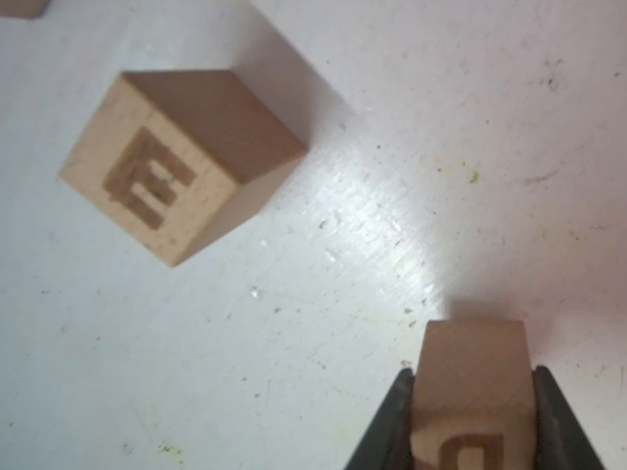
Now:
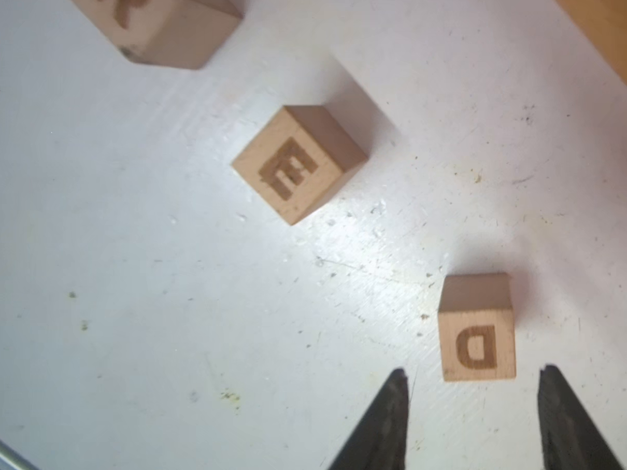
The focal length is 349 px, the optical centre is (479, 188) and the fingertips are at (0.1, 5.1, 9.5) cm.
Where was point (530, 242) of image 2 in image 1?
[552, 266]
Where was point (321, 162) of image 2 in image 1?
[200, 169]
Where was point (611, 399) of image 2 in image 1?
out of view
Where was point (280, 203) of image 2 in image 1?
[147, 234]
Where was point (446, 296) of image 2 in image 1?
[429, 358]
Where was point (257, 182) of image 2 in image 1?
[105, 202]
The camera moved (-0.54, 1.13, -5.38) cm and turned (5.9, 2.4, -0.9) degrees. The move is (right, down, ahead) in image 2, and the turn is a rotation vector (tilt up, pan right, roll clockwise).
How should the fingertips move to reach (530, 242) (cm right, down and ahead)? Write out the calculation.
Match in image 1: (552, 266)
Lens distortion: small
Without the rotation = (552, 266) rotated by (-5.9, -2.4, 0.9) degrees = (537, 305)
Shift in y = 305 - 242 = 63 px
Pixels from centre = 305 - 188 = 117 px
Depth = (focal length · move down - pixels from centre · move ahead) / shift = (349 · 1.13 - 117 · (-5.38)) / 63 = (394.37 - (-629.46)) / 63 = 1023.83 / 63 = 16.3 cm
Right of the camera ≈ 2.4 cm
Down from the camera ≈ 2.3 cm
From the fingertips = (right, down, depth) - fingertips = (2.4, 2.3, 16.3) - (0.1, 5.1, 9.5) = (2.3, -2.8, 6.8) cm
Would the fingertips close on that exact spot? no
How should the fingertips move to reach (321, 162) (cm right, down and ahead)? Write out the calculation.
Match in image 1: (200, 169)
Lens distortion: small
Without the rotation = (200, 169) rotated by (-5.9, -2.4, 0.9) degrees = (176, 200)
Shift in x = 176 - 321 = -145 px
Pixels from centre = 176 - 479 = -303 px
Depth = (focal length · move right - pixels from centre · move ahead) / shift = (349 · (-0.54) - (-303) · (-5.38)) / (-145) = (-188.46 - 1630.14) / (-145) = -1818.6 / (-145) = 12.5 cm
Right of the camera = (x - centre x) · depth / focal length = (321 - 479) · 12.5 / 349 = -5.7 cm
Down from the camera = (y - centre y) · depth / focal length = (162 - 188) · 12.5 / 349 = -0.9 cm
From the fingertips = (right, down, depth) - fingertips = (-5.7, -0.9, 12.5) - (0.1, 5.1, 9.5) = (-5.8, -6.0, 3.0) cm
Would the fingertips close on that exact spot? no
